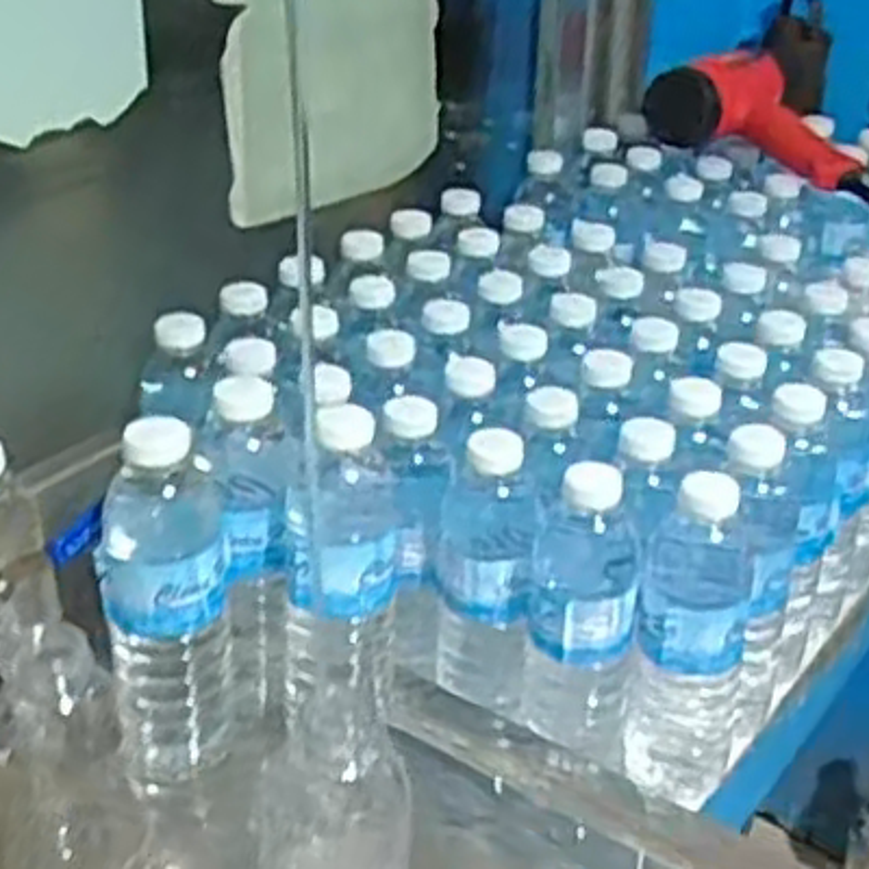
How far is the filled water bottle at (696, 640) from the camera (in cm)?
73.7
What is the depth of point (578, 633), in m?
0.711
